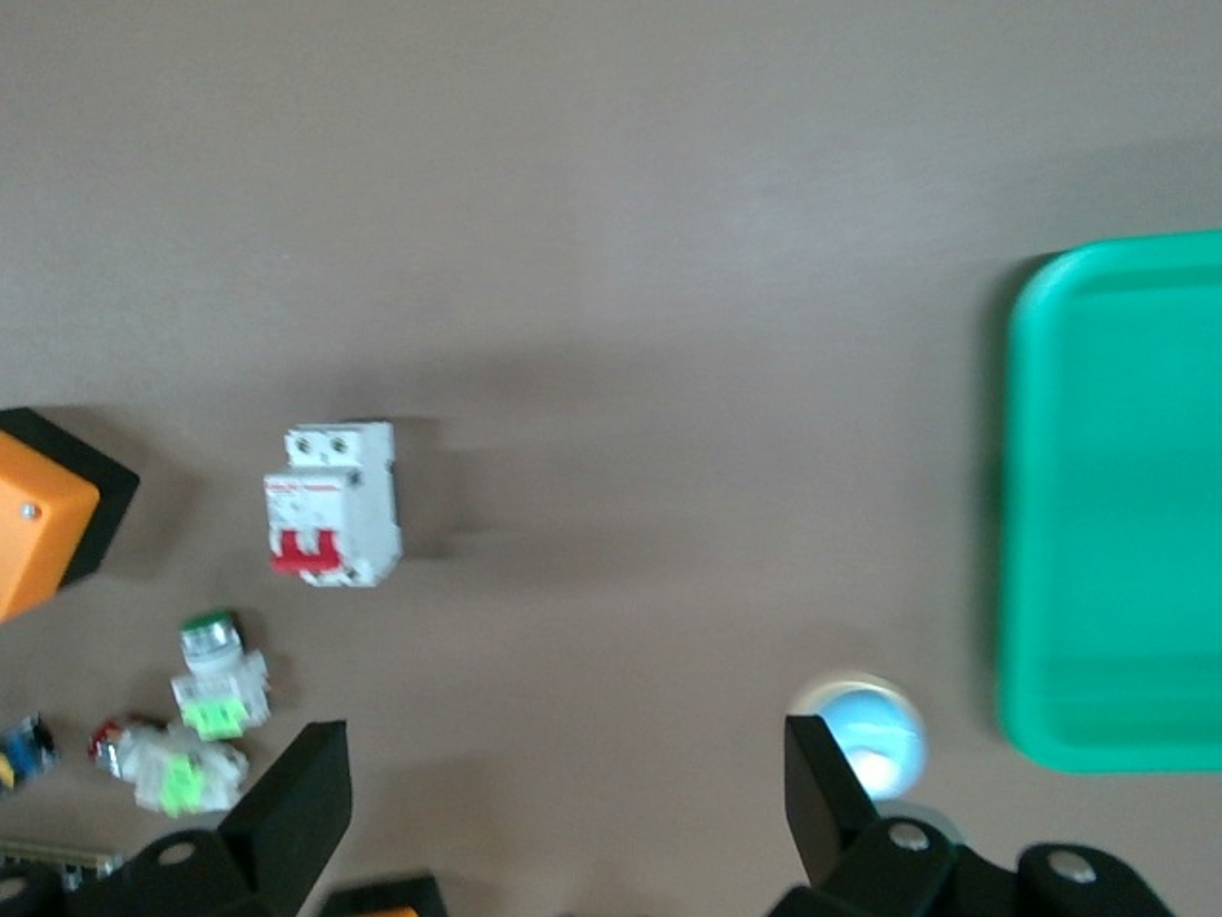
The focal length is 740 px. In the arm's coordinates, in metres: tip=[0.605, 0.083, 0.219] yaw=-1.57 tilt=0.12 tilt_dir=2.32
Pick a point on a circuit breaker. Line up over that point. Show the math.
Circuit breaker: at (333, 526)
Where the gripper would land: (627, 489)
Offset right in the picture: about -0.132 m
Offset up in the picture: about -0.003 m
Picture right, in the arm's axes = (cos(yaw), sin(yaw)) = (cos(-1.57), sin(-1.57)) = (0.001, -1.000)
Picture up, in the arm's axes = (-sin(yaw), cos(yaw)) = (1.000, 0.001)
Move = offset right * picture right + offset up * picture up = -0.132 * (0.001, -1.000) + (-0.003) * (1.000, 0.001) = (-0.003, 0.132) m
New position = tip + move = (0.605, 0.083) + (-0.003, 0.132) = (0.602, 0.215) m
Length of the move = sqrt((-0.003)^2 + 0.132^2) = 0.132 m
Lined up before moving (within 0.02 m)? 0.132 >= 0.02, so no
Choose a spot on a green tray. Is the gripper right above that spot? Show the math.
Green tray: at (1114, 411)
Where the gripper would land: (627, 489)
Offset right in the picture: about 0.243 m
Offset up in the picture: about 0.041 m
Picture right, in the arm's axes = (cos(yaw), sin(yaw)) = (cos(-1.57), sin(-1.57)) = (0.001, -1.000)
Picture up, in the arm's axes = (-sin(yaw), cos(yaw)) = (1.000, 0.001)
Move = offset right * picture right + offset up * picture up = 0.243 * (0.001, -1.000) + 0.041 * (1.000, 0.001) = (0.041, -0.243) m
New position = tip + move = (0.605, 0.083) + (0.041, -0.243) = (0.646, -0.160) m
Length of the move = sqrt(0.041^2 + (-0.243)^2) = 0.246 m
Lined up (within 0.02 m)? 0.246 >= 0.02, so no
